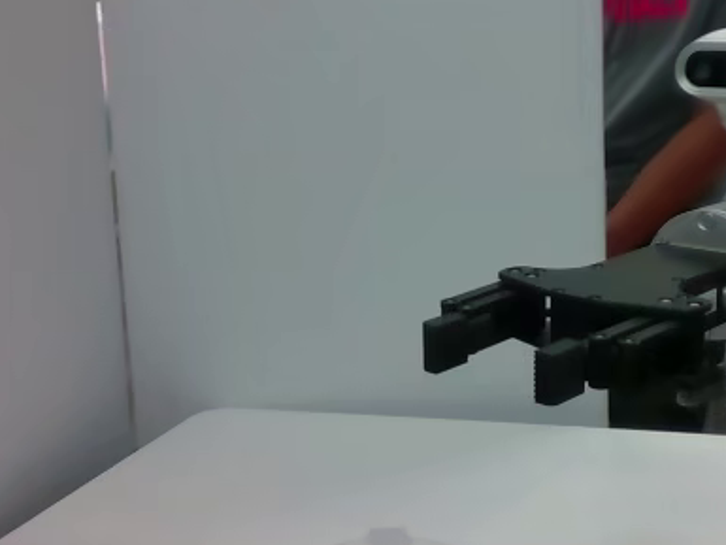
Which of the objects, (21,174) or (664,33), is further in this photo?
(664,33)

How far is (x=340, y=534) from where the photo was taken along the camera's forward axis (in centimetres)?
68.7

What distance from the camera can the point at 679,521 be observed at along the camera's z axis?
67.9 cm

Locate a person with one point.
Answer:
(693, 36)

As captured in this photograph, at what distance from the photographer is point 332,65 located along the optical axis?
2.839 feet

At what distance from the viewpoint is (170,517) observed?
2.385 ft

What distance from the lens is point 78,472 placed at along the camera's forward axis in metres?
0.863

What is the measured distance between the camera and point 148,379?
3.131ft

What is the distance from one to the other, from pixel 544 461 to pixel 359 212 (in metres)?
0.237

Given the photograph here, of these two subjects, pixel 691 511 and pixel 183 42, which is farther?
pixel 183 42

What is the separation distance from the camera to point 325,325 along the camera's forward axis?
35.99 inches

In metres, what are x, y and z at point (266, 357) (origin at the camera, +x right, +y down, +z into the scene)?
(-0.078, 0.069, 0.931)

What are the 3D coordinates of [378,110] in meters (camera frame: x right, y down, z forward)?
(0.011, -0.123, 0.865)

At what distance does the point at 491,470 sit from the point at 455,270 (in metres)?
0.169

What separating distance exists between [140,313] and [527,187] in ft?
1.087

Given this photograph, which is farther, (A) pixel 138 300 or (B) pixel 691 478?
(A) pixel 138 300

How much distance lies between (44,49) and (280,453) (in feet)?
1.085

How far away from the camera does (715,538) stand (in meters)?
0.655
